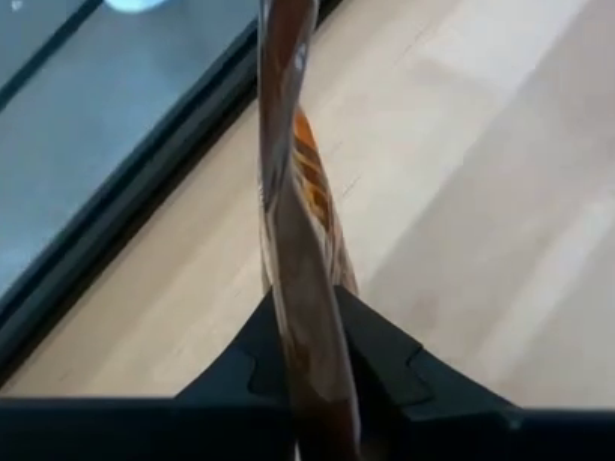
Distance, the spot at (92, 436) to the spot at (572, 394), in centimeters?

18.4 centimeters.

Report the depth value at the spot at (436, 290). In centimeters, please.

19.6 centimeters.

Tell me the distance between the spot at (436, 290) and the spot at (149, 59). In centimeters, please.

138.9 centimeters.

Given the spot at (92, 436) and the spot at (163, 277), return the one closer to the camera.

The spot at (92, 436).

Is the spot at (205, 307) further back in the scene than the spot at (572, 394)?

Yes.

